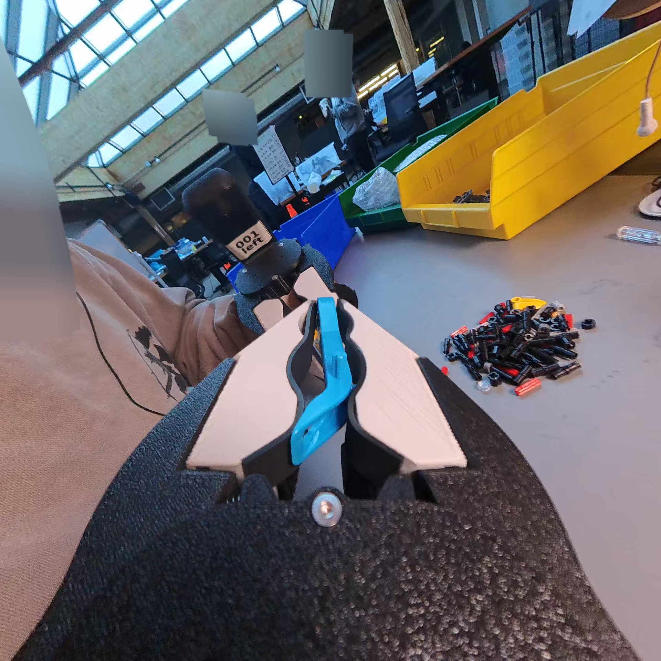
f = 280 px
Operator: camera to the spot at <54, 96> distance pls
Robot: ~4.19 m.
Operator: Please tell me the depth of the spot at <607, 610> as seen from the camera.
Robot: ~0.10 m.
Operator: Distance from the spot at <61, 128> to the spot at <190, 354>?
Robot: ~5.96 m.
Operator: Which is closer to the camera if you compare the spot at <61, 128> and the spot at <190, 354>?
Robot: The spot at <190, 354>.
